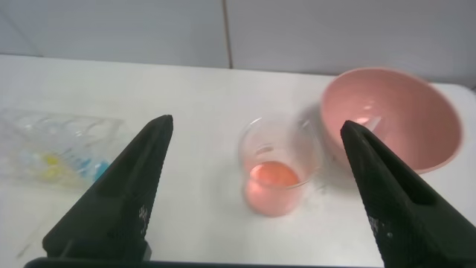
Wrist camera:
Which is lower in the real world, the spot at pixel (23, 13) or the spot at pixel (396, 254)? spot at pixel (23, 13)
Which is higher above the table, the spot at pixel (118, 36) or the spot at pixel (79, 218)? spot at pixel (79, 218)
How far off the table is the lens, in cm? 30.4
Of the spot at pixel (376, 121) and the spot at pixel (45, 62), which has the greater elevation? spot at pixel (376, 121)
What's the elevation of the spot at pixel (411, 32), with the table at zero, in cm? 8.4
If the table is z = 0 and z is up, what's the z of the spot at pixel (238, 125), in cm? 0.0
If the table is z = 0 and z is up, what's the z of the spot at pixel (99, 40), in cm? 4.9
